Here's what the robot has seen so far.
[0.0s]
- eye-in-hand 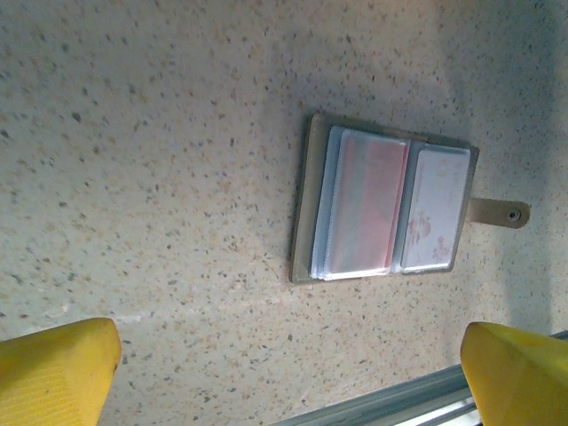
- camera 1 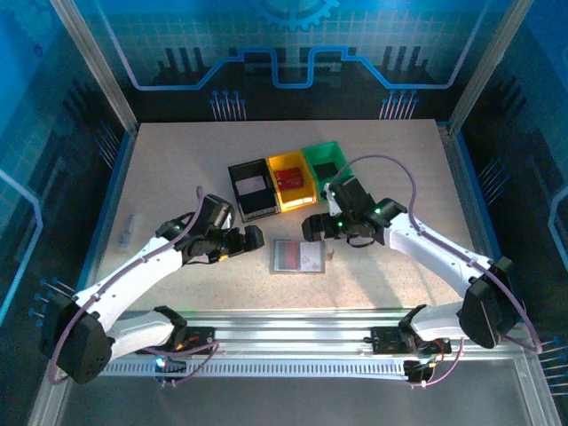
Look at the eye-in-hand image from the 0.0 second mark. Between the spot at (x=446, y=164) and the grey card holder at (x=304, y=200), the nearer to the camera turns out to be the grey card holder at (x=304, y=200).
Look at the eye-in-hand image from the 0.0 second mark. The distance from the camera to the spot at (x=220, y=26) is seventeen centimetres.
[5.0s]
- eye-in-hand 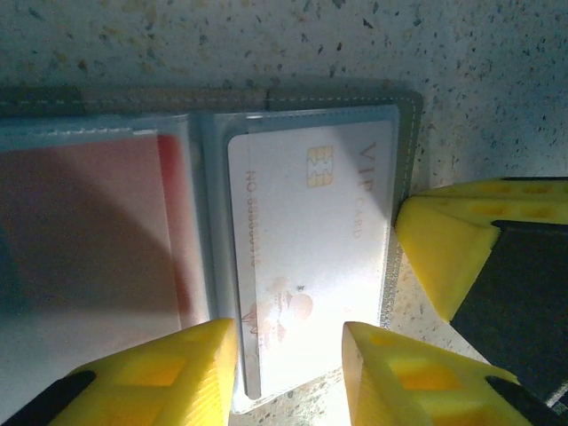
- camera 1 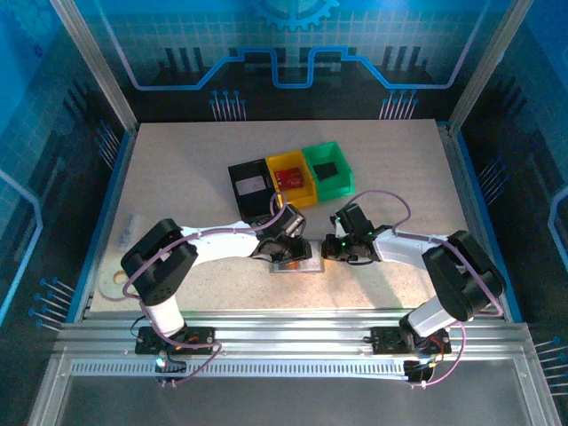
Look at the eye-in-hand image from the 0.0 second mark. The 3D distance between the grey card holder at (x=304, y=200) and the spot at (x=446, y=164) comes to twelve centimetres.
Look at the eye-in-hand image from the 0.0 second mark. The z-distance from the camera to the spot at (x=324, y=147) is twenty centimetres.
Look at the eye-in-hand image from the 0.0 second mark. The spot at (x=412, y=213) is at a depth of twenty-four centimetres.
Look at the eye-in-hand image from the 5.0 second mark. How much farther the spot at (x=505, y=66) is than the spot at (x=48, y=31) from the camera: seven centimetres.
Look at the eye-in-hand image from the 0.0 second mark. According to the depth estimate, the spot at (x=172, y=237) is eighteen centimetres from the camera.
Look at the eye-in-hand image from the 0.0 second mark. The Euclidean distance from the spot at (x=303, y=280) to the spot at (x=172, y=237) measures eight centimetres.
